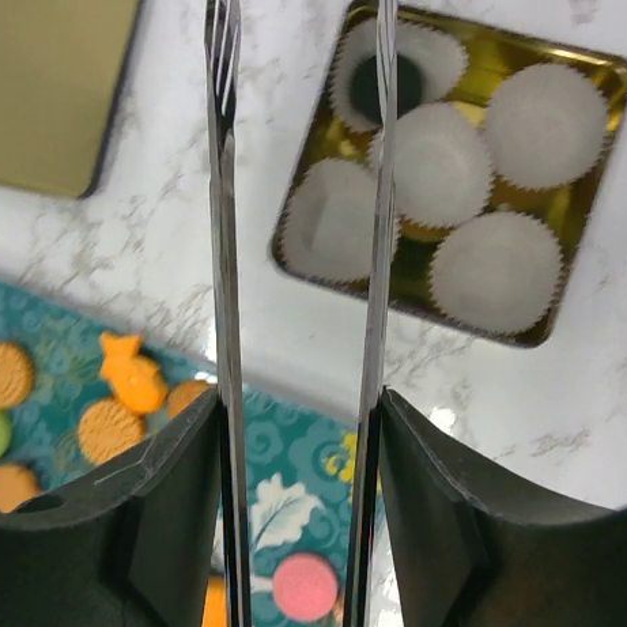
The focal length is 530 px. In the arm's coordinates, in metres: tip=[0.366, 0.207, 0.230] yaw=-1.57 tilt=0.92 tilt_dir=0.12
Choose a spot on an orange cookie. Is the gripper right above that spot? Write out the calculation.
Orange cookie: pixel (2, 367)
Spot straight below the gripper: (350, 372)
Gap right in the image ≈ -0.252 m
Gap up in the image ≈ 0.005 m
Image right, in the arm's axes = (cos(yaw), sin(yaw)) = (cos(-1.57), sin(-1.57)) = (0.001, -1.000)
Image up, in the arm's axes = (-sin(yaw), cos(yaw)) = (1.000, 0.001)
Move = gap right * image right + gap up * image up = -0.252 * (0.001, -1.000) + 0.005 * (1.000, 0.001) = (0.005, 0.252) m
New position = tip + move = (0.366, 0.207) + (0.005, 0.252) = (0.371, 0.459) m
Distance to move = sqrt(0.005^2 + 0.252^2) = 0.252 m
Lined up (within 0.02 m)? 0.252 >= 0.02, so no
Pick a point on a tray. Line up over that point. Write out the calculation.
Tray: pixel (11, 85)
Spot straight below the gripper: (350, 372)
Gap right in the image ≈ -0.253 m
Gap up in the image ≈ 0.219 m
Image right, in the arm's axes = (cos(yaw), sin(yaw)) = (cos(-1.57), sin(-1.57)) = (0.001, -1.000)
Image up, in the arm's axes = (-sin(yaw), cos(yaw)) = (1.000, 0.001)
Move = gap right * image right + gap up * image up = -0.253 * (0.001, -1.000) + 0.219 * (1.000, 0.001) = (0.219, 0.253) m
New position = tip + move = (0.366, 0.207) + (0.219, 0.253) = (0.585, 0.460) m
Distance to move = sqrt(0.219^2 + 0.253^2) = 0.335 m
Lined up to begin with (within 0.02 m)? 0.335 >= 0.02, so no
